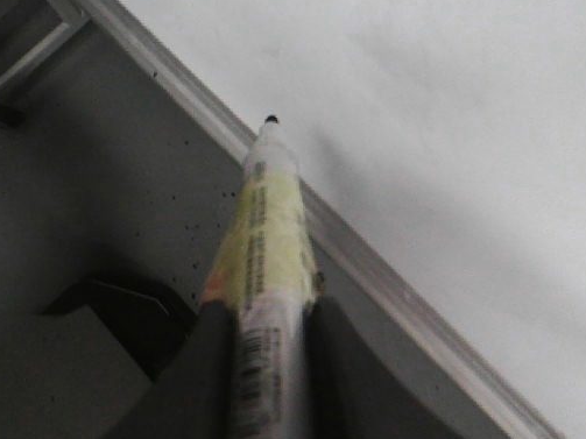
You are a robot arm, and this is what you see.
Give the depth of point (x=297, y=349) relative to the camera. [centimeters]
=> 10.4
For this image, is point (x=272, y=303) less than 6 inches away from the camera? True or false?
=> true
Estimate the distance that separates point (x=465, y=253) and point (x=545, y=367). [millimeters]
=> 56
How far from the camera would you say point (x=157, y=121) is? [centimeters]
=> 118.8
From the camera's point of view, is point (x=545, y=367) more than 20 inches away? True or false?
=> false
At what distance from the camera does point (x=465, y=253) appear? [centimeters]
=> 23.8
